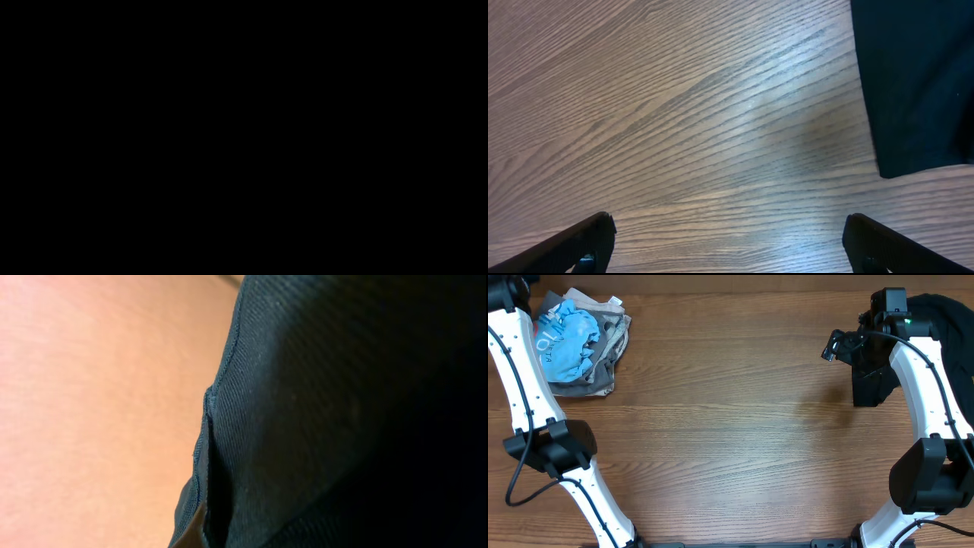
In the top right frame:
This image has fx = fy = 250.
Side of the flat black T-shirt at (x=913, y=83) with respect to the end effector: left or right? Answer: right
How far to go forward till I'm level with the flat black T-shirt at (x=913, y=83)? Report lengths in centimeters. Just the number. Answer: 12.4
